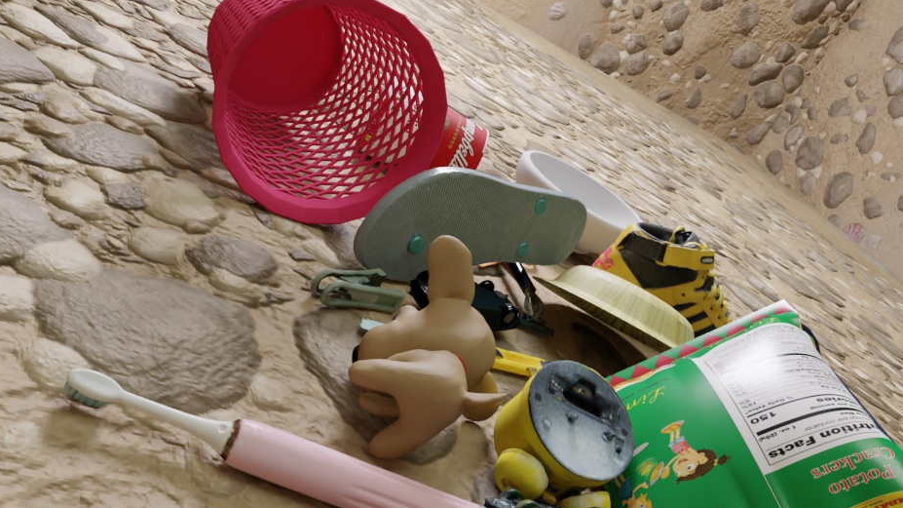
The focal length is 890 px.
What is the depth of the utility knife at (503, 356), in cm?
67.9
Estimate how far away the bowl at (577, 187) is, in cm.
108.3
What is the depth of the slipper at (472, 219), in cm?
78.3
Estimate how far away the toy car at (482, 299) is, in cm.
71.7
